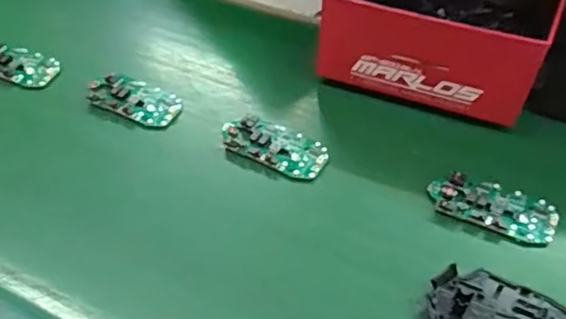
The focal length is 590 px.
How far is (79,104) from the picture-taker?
0.57 meters

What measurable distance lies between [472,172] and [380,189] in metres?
0.08

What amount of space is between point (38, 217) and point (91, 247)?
0.06m

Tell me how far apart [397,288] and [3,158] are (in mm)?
380

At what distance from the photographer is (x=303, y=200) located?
0.50 meters

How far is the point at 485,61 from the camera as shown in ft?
1.62

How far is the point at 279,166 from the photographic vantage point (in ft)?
1.69

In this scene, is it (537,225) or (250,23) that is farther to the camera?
(250,23)

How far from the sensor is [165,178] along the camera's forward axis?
1.737ft

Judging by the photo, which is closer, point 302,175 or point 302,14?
point 302,175

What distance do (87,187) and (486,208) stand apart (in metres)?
0.35

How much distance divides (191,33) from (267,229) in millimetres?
259

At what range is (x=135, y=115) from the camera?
0.56 m

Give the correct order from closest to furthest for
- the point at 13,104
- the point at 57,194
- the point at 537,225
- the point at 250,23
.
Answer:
the point at 537,225
the point at 57,194
the point at 13,104
the point at 250,23

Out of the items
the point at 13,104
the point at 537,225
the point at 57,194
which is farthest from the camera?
the point at 13,104

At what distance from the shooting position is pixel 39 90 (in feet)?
1.94

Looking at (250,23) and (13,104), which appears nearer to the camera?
(13,104)

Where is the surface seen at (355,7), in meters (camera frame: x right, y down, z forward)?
(0.060, -0.126, 0.508)

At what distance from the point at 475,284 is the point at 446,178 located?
0.326ft

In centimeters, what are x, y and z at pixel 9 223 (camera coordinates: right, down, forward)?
(-24.4, 5.7, 51.2)

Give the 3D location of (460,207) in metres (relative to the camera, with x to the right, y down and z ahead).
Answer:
(0.142, 0.040, 0.480)

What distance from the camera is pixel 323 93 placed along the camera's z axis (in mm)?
579

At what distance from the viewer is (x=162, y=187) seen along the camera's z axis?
525 mm
